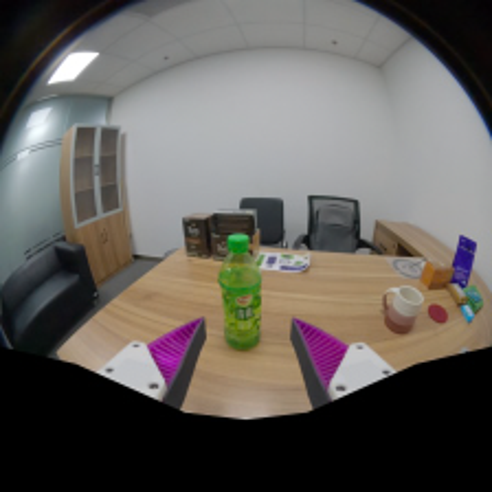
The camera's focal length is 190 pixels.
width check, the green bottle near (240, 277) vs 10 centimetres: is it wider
no

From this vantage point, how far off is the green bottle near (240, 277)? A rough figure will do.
approximately 24 centimetres

